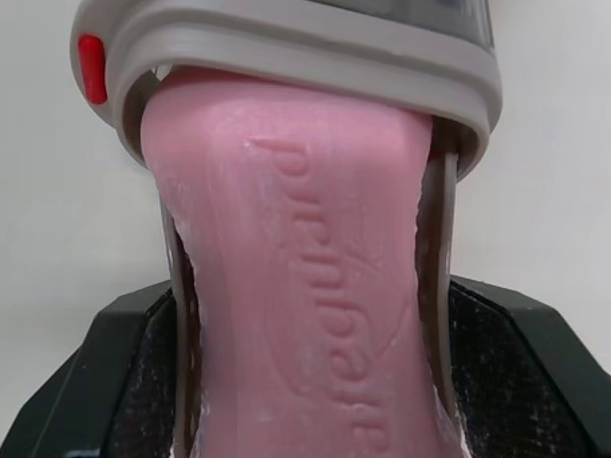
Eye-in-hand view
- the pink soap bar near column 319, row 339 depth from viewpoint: 3 in
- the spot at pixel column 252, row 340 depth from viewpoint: 3 in
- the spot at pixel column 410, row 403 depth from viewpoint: 3 in
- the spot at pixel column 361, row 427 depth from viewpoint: 3 in
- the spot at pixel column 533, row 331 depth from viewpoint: 3 in
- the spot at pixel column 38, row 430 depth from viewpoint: 2 in
